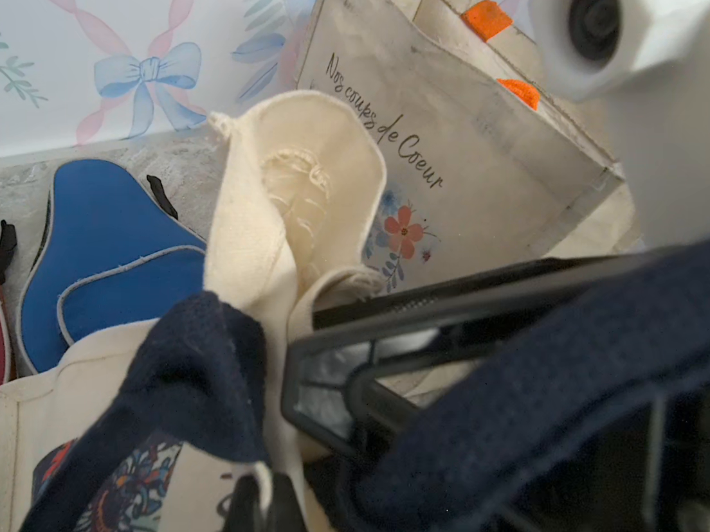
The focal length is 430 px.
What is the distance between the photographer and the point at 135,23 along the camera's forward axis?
1.491ft

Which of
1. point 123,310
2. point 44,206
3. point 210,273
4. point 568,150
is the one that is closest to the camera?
point 210,273

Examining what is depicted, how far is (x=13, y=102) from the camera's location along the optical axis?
1.366ft

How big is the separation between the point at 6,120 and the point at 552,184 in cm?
54.4

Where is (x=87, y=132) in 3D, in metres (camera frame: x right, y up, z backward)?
(-0.347, 0.162, -0.497)

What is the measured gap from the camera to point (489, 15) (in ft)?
1.535

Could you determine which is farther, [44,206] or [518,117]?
[44,206]

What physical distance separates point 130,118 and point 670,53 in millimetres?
587

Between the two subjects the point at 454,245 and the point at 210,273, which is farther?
the point at 454,245

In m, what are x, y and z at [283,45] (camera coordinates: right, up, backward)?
(-0.109, 0.305, -0.618)

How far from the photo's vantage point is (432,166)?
1.147ft

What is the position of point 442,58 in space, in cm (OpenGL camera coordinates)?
(5.9, 14.0, -32.4)

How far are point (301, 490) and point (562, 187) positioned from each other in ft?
0.825

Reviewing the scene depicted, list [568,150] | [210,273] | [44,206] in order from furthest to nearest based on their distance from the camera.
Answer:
1. [44,206]
2. [568,150]
3. [210,273]

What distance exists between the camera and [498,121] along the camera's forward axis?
0.308 meters

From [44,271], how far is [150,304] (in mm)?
95

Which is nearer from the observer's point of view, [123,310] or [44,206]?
[123,310]

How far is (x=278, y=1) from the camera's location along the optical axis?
22.15 inches

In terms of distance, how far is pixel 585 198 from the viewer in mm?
282

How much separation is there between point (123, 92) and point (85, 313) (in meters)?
0.312

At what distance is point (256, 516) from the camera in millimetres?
77

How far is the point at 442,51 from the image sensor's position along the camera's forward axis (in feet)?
1.062

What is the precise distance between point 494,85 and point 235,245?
252 millimetres
